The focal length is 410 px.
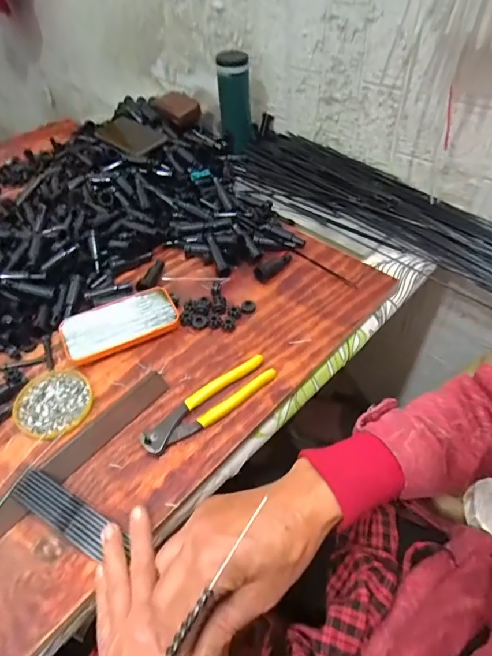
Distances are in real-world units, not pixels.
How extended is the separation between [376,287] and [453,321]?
1.182ft

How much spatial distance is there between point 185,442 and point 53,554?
0.501 ft

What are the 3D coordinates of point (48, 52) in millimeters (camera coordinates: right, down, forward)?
(-637, -889, 1331)

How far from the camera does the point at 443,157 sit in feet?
2.213

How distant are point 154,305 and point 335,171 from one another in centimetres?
43.0

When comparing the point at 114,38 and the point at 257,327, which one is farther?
the point at 114,38

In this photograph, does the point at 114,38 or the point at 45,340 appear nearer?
the point at 45,340

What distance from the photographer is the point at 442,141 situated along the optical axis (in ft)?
2.227

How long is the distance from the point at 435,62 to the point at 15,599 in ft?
2.620

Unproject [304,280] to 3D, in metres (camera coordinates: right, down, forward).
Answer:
(0.085, -0.069, 0.602)

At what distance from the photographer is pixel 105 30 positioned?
3.610ft

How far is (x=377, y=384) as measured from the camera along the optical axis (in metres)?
1.229

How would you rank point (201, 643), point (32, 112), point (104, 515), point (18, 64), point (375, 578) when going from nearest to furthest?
point (201, 643) → point (104, 515) → point (375, 578) → point (18, 64) → point (32, 112)

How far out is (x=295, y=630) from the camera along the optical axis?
0.432m

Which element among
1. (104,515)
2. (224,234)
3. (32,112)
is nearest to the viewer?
(104,515)

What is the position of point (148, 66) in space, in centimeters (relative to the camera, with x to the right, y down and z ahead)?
(-25.4, -67.8, 107.1)

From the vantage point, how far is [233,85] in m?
0.765

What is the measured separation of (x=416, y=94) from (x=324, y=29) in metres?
0.197

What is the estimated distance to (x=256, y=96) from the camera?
0.858 m

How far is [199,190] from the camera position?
73.3 centimetres

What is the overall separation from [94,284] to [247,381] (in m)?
0.277

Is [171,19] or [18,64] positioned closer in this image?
[171,19]

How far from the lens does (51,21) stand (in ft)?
4.017
